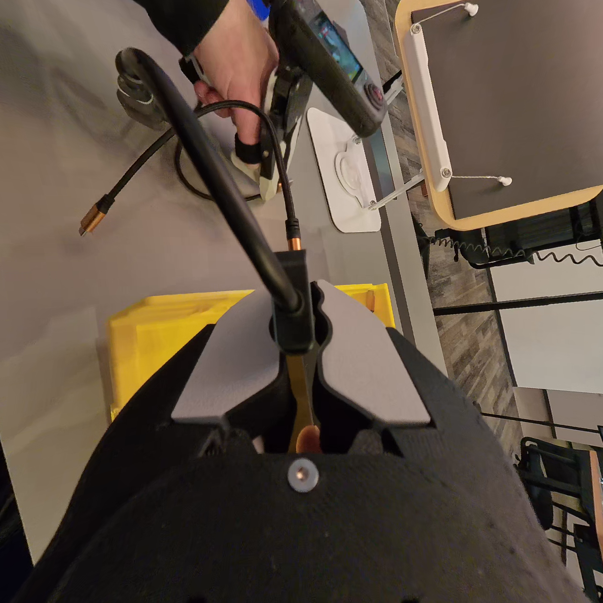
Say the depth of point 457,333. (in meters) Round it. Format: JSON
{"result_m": 2.78}
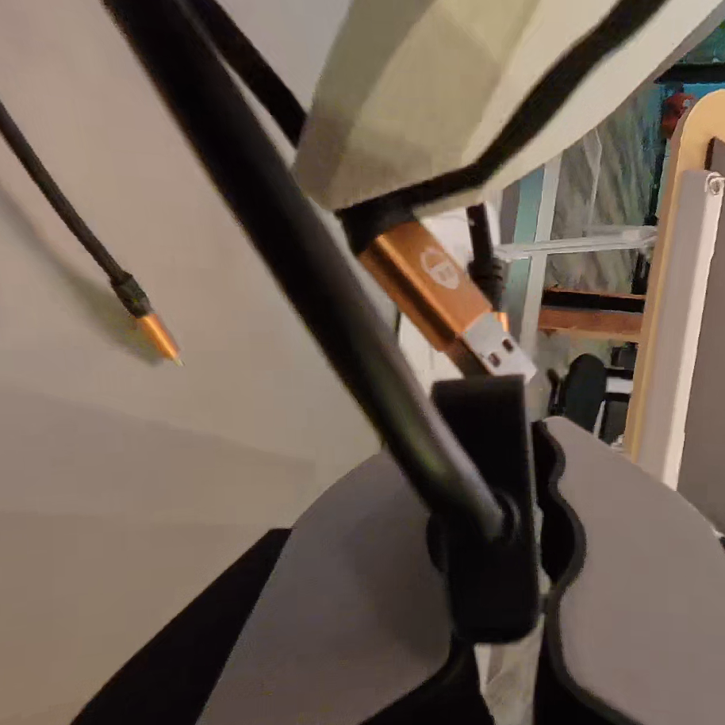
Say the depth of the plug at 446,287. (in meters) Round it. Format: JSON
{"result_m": 0.10}
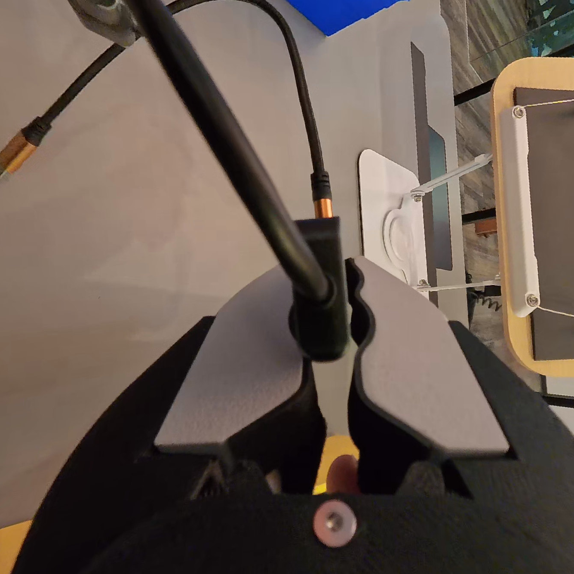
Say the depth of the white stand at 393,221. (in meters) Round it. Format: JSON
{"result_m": 0.46}
